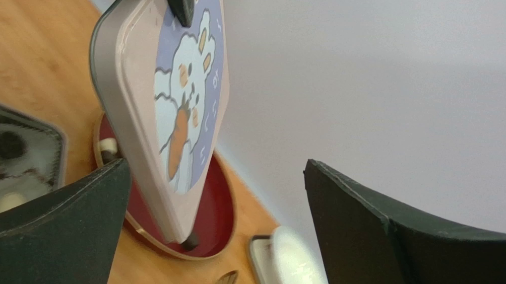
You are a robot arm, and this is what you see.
Q1. If air were blown at the lid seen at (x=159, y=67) from the photo's middle outward, which way would the lid be pushed, left or right?
a. left
b. right
A1. a. left

Q2. To group a napkin with the lid, which side of the photo, left or right, should it be placed on?
a. left
b. right
A2. a. left

